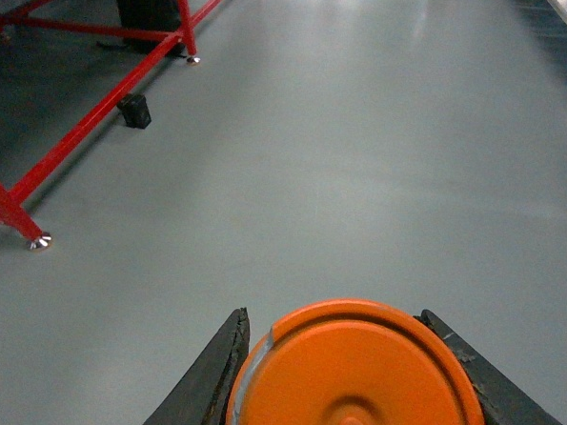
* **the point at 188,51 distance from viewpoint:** 2220 mm
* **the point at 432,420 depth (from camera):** 64 mm
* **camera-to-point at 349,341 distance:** 70 mm
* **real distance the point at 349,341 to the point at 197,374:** 30 mm
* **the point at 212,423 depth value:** 65 mm
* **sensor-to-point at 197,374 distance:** 74 mm
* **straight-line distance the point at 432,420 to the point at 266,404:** 29 mm
